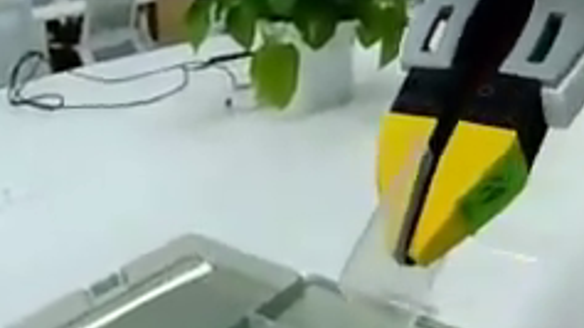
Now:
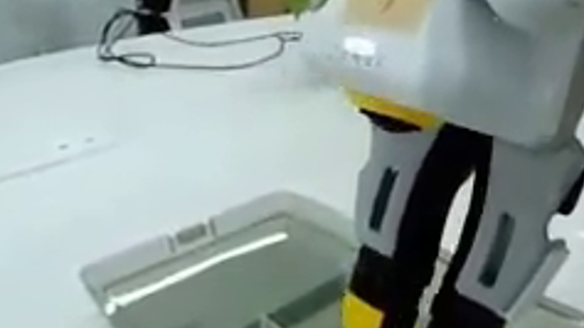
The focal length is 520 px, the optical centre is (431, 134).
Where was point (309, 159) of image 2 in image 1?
[215, 197]
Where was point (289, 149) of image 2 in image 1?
[196, 186]
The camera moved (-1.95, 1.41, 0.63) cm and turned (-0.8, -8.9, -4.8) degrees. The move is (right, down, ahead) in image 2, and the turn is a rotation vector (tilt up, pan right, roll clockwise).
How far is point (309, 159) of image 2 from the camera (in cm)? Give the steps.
Same point in image 1: (215, 197)
Lens distortion: too large to triangulate
Depth by eye ≈ 49.5 cm
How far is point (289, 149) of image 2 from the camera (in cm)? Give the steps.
Same point in image 1: (196, 186)
Lens distortion: too large to triangulate
Depth by eye ≈ 51.1 cm
